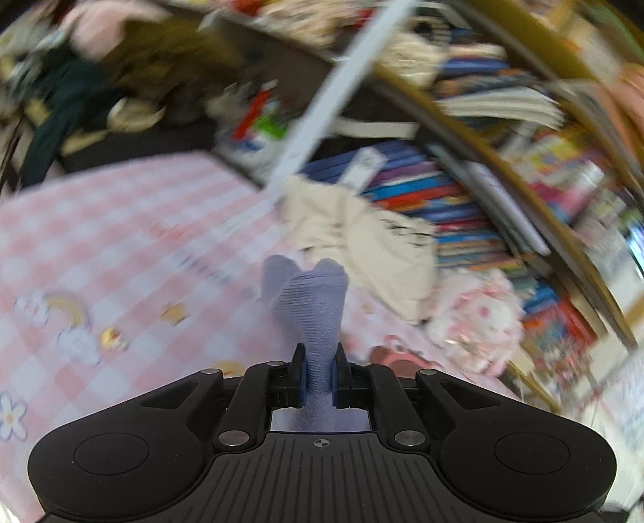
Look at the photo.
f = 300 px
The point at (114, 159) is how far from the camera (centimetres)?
36.5 centimeters
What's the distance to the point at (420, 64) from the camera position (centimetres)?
40.7 centimeters
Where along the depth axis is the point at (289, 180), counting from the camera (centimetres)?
50.5 centimeters
